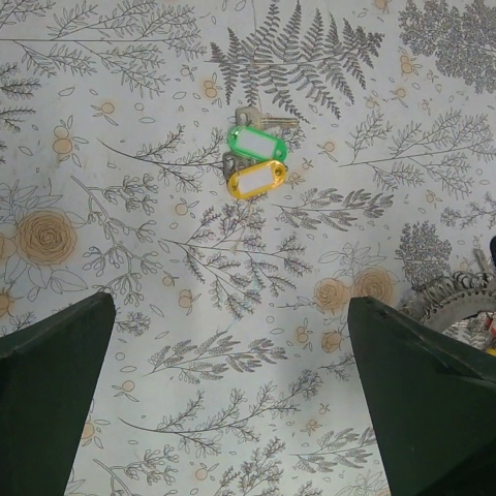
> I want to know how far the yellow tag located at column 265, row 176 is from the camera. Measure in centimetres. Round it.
about 31 cm
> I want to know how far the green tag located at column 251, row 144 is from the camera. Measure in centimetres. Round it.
about 31 cm
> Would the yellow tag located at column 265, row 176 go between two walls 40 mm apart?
yes
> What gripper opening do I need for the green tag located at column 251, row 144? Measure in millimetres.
about 22 mm
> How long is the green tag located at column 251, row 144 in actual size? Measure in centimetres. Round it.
about 5 cm
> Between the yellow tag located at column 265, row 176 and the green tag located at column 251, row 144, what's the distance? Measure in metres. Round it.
about 0.03 m
